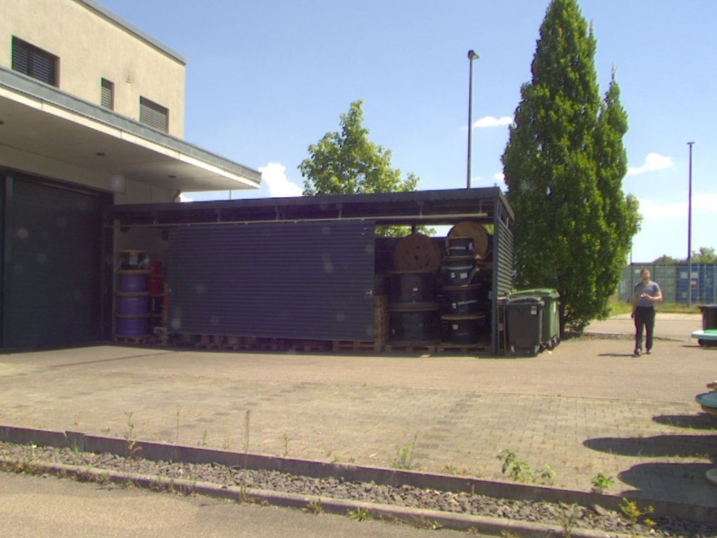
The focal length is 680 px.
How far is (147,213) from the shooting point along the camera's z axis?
1906 centimetres

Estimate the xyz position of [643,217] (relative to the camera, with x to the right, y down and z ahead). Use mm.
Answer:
(12772, -2213, 33057)

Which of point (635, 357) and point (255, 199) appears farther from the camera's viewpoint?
point (255, 199)

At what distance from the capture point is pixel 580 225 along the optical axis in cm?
1874

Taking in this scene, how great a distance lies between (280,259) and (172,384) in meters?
6.98

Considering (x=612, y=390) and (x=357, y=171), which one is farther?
(x=357, y=171)

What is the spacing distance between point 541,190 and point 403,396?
43.9 ft

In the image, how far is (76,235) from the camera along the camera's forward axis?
18016 mm

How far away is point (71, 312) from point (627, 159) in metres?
15.5

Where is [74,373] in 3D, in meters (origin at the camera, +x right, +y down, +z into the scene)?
(-4.90, 1.74, 11.24)

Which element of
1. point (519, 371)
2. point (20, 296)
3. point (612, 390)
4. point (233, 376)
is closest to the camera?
point (612, 390)

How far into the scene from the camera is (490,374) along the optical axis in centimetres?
1217

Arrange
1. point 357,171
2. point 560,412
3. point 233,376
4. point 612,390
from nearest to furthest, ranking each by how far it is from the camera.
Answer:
point 560,412, point 612,390, point 233,376, point 357,171

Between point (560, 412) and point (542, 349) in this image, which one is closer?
point (560, 412)

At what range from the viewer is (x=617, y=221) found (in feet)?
63.4

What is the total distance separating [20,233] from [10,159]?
183cm

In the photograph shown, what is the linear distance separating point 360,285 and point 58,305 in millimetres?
8096

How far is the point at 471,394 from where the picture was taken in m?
9.72

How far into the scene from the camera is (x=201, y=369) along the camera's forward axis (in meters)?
12.3

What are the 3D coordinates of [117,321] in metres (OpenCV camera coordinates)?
(-7.05, 1.45, 19.20)

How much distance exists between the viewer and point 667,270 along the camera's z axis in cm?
4319

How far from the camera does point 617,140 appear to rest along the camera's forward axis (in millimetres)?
19482

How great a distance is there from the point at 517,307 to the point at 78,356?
9494 millimetres
